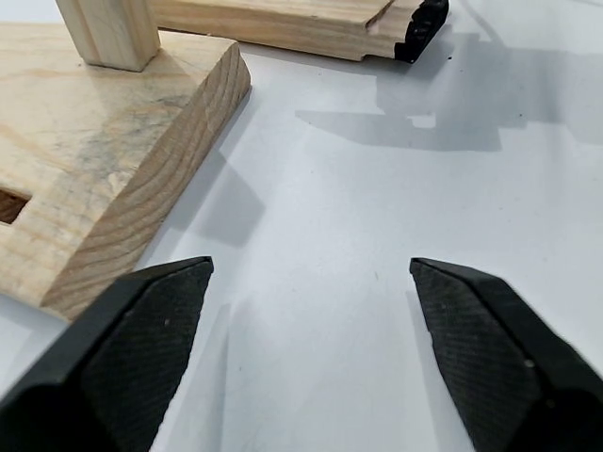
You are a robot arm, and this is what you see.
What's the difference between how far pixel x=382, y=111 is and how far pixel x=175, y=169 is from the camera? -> The additional distance from the camera to pixel x=382, y=111, beyond pixel x=175, y=169, is 2.8 cm.
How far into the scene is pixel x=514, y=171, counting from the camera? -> Pixel x=514, y=171 sits 13.0 cm from the camera.
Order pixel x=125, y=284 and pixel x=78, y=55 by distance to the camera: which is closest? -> Of the two, pixel x=125, y=284 and pixel x=78, y=55, the one nearest the camera is pixel x=125, y=284.
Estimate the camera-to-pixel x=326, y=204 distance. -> In this image, the depth of pixel x=326, y=204 is roughly 12.9 cm.
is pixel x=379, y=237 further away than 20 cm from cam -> nope
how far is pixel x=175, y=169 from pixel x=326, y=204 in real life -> The distance from pixel x=326, y=204 to pixel x=175, y=169 is 6.8 cm.
